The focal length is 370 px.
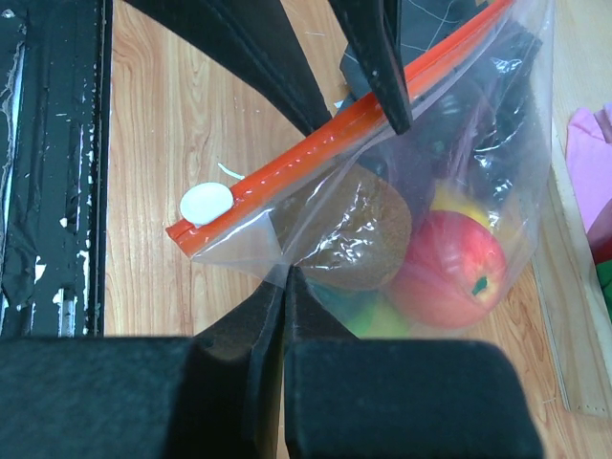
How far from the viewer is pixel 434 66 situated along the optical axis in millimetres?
152

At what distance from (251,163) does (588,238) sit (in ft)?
1.035

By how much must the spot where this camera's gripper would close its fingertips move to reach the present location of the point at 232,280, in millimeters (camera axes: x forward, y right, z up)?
(168, -54, -26)

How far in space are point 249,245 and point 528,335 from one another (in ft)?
1.104

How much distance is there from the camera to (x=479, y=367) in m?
0.032

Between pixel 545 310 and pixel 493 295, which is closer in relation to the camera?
pixel 493 295

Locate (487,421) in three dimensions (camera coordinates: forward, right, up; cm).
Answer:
(2.9, 1.5, -1.5)

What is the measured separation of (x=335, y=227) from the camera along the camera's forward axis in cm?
15.0

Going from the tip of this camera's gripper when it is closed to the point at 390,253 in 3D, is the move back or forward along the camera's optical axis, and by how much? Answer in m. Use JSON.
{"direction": "forward", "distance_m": 0.023}

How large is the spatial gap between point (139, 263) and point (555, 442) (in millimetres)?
389

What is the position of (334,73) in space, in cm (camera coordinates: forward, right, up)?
(40.1, 3.4, 16.6)

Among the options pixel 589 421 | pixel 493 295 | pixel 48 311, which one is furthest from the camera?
pixel 589 421

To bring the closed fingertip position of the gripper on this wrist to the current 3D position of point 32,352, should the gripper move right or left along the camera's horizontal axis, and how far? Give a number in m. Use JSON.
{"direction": "left", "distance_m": 0.017}

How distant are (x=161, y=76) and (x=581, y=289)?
432 millimetres

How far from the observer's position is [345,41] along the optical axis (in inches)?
16.45

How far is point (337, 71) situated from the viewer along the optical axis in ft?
1.321

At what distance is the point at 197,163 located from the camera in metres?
0.344

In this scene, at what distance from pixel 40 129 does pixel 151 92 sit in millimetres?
103

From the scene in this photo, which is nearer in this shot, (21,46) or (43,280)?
(43,280)

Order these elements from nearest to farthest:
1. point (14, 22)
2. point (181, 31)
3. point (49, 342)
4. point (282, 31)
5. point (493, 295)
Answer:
point (49, 342)
point (181, 31)
point (282, 31)
point (493, 295)
point (14, 22)

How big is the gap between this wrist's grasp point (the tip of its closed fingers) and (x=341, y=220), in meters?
0.031

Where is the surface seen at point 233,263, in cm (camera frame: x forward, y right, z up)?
(11.6, -2.2, -1.1)

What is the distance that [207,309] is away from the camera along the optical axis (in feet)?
1.008

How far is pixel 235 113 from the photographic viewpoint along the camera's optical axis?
14.46 inches

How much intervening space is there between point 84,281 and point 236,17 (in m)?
0.275

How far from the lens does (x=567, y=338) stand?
32.8cm

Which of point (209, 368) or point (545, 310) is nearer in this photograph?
point (209, 368)
